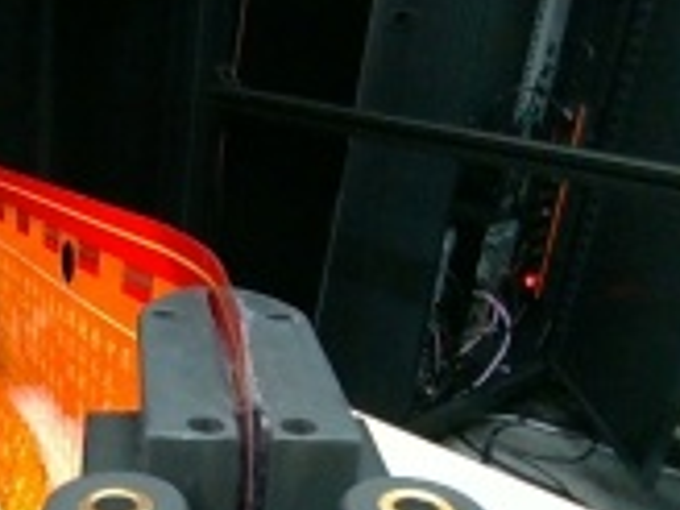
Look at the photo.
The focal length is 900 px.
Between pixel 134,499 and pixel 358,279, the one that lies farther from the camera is pixel 358,279.
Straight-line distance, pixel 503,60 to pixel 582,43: 19cm.
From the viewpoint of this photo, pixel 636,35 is 208cm away.
